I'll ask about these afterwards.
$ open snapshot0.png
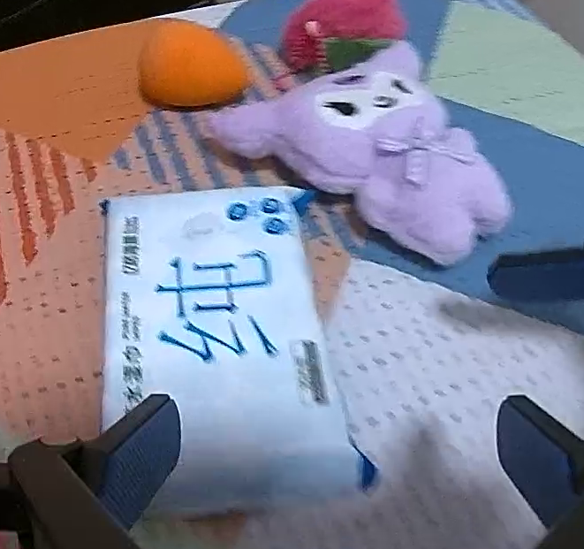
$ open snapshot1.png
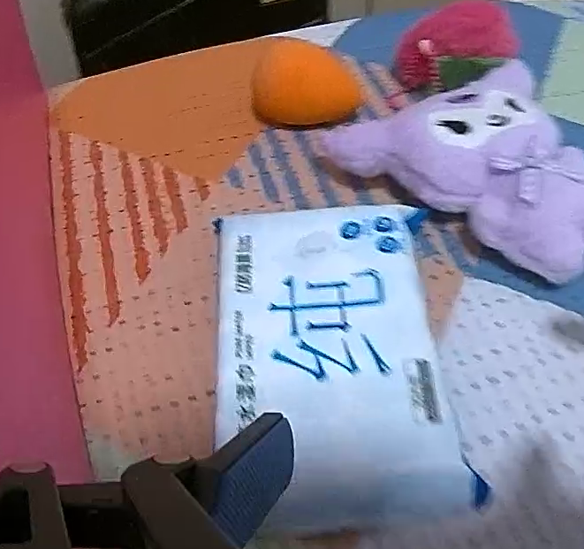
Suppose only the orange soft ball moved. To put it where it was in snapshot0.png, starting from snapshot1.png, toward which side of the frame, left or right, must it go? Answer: left
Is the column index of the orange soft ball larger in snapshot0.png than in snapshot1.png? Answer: no
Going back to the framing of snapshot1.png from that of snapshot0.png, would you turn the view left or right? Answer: left
